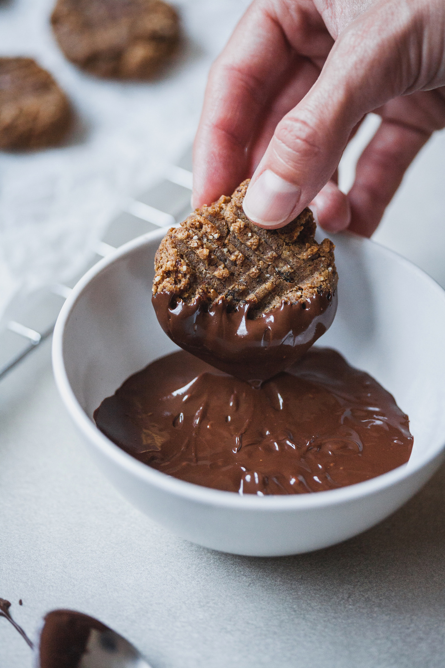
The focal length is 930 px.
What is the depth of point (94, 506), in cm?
32.8
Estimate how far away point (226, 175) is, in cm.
37.2
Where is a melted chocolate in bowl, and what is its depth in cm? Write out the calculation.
Pixel: (260, 426)
Endpoints: (94, 415), (411, 436)
Size in pixels = √((411 - 94)² + (436 - 415)²) = 318 px
Actual size ≈ 11.0 cm
Depth = focal length × actual size / size in pixels = 930 × 11.0 / 318 = 32.2 cm
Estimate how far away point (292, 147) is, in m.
0.298
